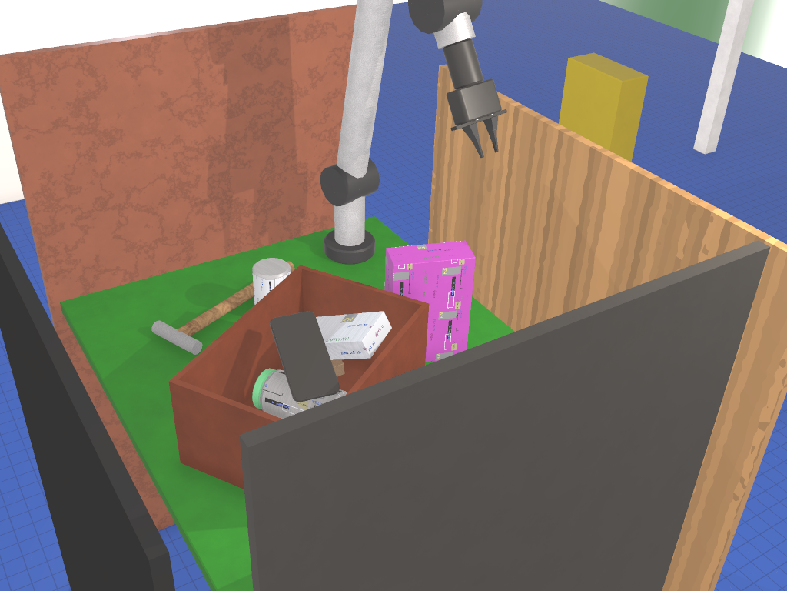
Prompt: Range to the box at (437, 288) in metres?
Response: I'd estimate 1.56 metres.

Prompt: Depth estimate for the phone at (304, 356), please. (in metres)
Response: 1.42 metres, roughly.

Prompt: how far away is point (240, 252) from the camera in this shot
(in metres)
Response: The camera is 2.05 metres from point (240, 252).

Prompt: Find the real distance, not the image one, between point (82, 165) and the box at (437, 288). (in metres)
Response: Around 0.76 metres, point to point.

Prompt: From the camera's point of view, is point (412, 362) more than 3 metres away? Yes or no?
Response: no

